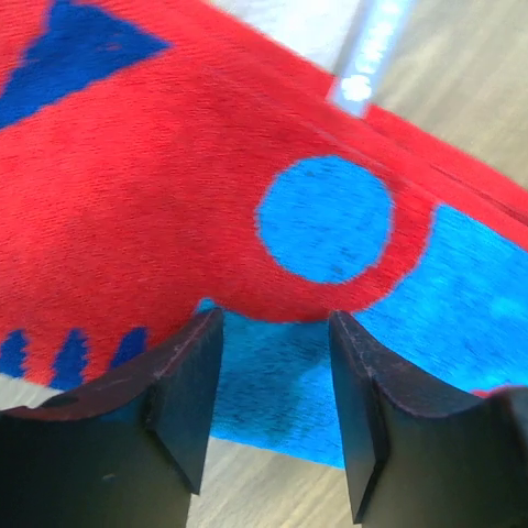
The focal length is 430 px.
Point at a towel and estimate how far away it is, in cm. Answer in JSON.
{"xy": [149, 165], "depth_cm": 13.5}
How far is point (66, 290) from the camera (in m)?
0.14
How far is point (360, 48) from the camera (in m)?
0.14
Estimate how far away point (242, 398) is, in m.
0.16
